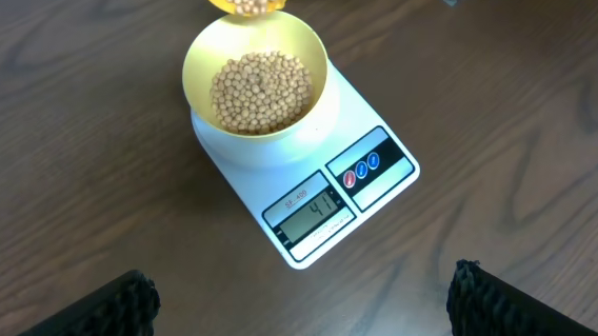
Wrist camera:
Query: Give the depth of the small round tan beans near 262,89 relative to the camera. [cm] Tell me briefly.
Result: Looks like 30.8 cm.
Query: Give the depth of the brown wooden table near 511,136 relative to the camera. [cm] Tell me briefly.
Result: Looks like 34.3 cm.
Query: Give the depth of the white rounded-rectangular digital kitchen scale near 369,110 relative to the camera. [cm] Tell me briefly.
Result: Looks like 33.2 cm.
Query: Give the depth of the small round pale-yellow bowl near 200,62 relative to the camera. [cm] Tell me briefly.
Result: Looks like 29.4 cm.
